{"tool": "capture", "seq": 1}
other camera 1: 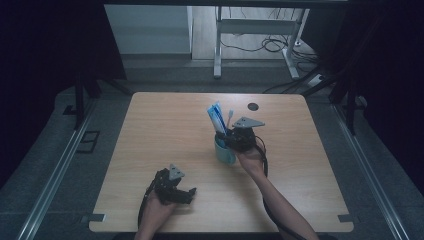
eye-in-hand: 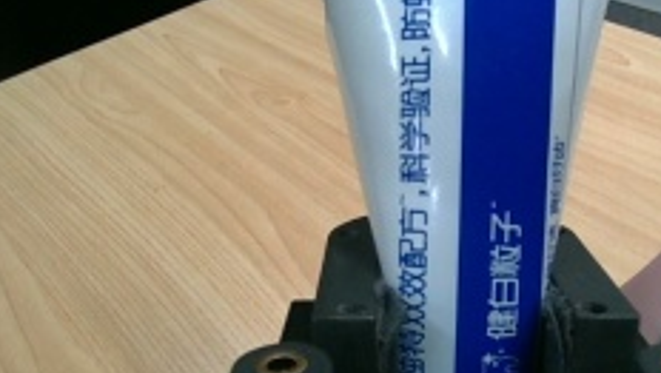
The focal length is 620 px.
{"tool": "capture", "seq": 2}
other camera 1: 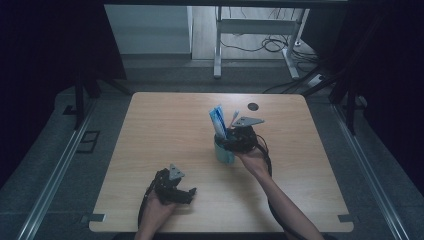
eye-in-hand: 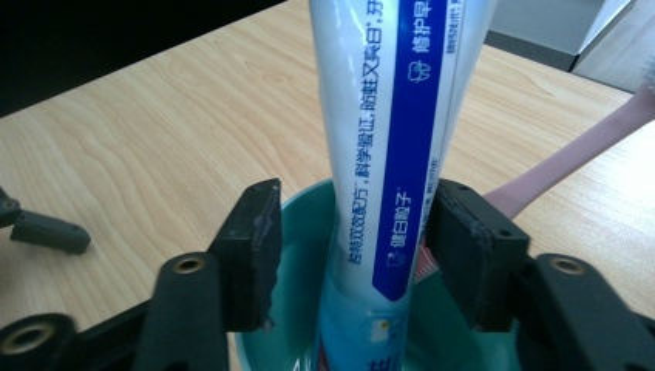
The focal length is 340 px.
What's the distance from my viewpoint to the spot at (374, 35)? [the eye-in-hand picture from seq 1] Approximately 0.072 meters.
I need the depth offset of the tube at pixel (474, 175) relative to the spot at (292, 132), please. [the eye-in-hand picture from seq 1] Looks like -0.268 meters.
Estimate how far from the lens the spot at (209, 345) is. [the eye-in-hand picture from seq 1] 0.237 meters.
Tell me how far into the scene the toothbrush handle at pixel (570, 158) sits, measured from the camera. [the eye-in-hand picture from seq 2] 0.087 meters or so.
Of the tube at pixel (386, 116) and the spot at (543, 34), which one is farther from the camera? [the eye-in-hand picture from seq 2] Farther: the spot at (543, 34)
